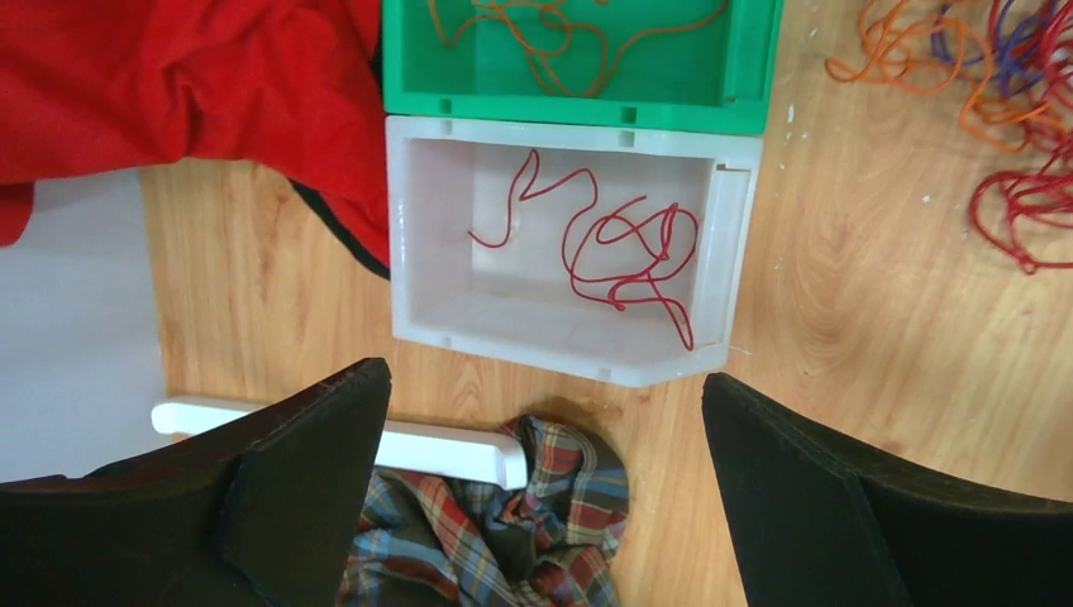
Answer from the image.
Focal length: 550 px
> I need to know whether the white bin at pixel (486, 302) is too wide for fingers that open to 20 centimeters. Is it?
no
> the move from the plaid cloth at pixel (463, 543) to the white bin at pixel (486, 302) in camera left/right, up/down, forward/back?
right by 1.8 centimeters, up by 16.2 centimeters, back by 1.7 centimeters
